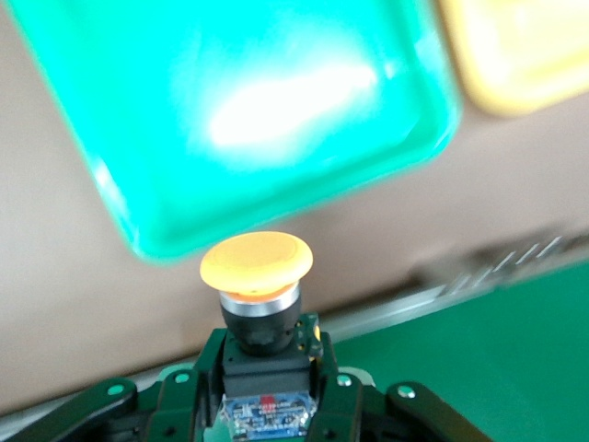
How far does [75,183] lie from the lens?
0.277 meters

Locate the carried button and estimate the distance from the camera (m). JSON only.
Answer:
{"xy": [258, 262], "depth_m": 0.125}

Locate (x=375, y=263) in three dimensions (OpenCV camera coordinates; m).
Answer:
(0.062, 0.033, 0.285)

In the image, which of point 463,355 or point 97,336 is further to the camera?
point 97,336

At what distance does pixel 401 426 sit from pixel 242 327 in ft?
0.193

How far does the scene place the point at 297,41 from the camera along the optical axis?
253 millimetres

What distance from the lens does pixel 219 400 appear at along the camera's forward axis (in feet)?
0.445

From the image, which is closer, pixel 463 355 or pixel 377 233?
pixel 463 355

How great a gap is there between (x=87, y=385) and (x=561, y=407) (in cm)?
35.3

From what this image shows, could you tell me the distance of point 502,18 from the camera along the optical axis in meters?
0.249

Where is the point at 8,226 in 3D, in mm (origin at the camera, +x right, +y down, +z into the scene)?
(-233, 3, 285)

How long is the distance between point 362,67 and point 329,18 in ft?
0.134

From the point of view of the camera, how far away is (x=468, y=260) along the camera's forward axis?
28.0cm

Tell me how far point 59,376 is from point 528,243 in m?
0.412

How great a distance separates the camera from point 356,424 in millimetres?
90

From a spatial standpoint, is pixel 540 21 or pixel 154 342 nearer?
pixel 540 21

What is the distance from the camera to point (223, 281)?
120 millimetres

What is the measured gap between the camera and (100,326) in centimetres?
30.1
